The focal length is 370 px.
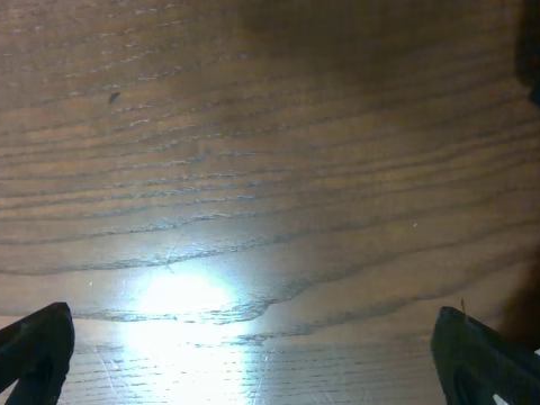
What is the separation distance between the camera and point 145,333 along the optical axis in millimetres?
189

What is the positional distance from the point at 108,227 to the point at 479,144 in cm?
17.8

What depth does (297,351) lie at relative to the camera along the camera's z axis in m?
0.189

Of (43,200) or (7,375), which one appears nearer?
(7,375)

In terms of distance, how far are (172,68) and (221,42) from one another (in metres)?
0.024

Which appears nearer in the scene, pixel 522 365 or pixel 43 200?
pixel 522 365

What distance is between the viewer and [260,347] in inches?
7.45

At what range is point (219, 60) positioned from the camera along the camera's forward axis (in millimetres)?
159

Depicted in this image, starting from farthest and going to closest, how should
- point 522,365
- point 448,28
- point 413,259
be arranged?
point 413,259 → point 448,28 → point 522,365

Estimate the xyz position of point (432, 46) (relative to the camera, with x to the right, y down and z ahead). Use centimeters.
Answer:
(6.9, -6.6, 15.7)

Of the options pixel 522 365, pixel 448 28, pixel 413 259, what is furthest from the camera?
pixel 413 259

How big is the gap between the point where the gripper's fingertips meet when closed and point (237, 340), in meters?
0.102

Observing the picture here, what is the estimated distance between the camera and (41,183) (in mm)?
173

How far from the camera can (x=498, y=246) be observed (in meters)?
0.175

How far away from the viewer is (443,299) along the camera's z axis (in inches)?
7.15

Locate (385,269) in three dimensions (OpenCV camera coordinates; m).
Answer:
(0.055, 0.032, 0.179)

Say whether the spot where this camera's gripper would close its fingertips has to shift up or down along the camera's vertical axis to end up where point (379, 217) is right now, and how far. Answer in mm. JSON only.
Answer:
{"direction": "up", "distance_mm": 27}

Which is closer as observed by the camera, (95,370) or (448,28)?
(448,28)

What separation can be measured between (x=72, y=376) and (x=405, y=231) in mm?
193

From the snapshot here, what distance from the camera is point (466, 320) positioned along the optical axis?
87 mm

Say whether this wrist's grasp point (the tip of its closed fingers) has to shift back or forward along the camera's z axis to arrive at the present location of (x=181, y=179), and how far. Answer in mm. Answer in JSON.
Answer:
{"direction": "forward", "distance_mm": 76}

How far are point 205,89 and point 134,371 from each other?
153 millimetres

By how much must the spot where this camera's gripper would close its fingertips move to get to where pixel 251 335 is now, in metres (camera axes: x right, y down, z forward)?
(-0.005, 0.034, 0.093)

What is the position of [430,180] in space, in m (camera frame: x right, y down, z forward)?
(0.073, -0.010, 0.169)

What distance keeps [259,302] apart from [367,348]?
6.0cm

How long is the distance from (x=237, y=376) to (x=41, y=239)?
125mm

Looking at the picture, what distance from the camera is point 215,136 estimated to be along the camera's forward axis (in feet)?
0.547
